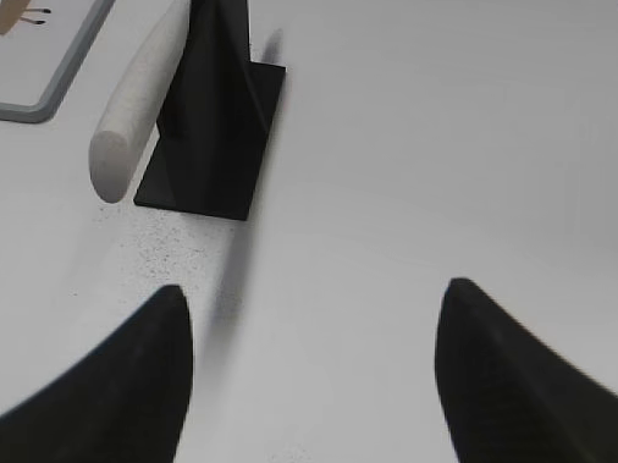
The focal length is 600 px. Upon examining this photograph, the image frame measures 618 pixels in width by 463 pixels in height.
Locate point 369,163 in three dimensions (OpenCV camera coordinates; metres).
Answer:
(0.045, -0.051, 0.442)

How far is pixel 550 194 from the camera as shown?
0.432m

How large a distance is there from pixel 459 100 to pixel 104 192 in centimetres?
31.6

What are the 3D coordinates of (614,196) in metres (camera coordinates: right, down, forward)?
(0.223, -0.026, 0.434)

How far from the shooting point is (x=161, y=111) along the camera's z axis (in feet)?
1.078

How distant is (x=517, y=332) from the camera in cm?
9.6

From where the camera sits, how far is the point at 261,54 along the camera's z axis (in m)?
0.503

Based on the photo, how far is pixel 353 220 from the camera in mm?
414

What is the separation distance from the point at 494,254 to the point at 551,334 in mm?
62

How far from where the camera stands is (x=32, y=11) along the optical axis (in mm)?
512

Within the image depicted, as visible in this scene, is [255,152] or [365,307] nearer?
[365,307]

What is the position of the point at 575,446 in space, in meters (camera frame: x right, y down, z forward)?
(0.030, 0.024, 0.068)

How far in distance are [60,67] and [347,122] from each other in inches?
9.02

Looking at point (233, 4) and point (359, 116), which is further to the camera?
point (359, 116)

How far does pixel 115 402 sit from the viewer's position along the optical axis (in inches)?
3.15

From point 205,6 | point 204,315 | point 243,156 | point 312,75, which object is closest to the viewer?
point 205,6

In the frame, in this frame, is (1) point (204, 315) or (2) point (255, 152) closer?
(1) point (204, 315)

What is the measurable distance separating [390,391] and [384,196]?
141 mm

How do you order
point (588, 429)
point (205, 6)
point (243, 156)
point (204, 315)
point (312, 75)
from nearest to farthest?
point (588, 429) < point (205, 6) < point (204, 315) < point (243, 156) < point (312, 75)

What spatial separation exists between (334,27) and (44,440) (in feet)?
1.648

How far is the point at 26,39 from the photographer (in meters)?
0.492

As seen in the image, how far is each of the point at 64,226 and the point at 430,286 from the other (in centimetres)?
24.4

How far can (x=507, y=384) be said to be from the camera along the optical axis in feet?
0.284
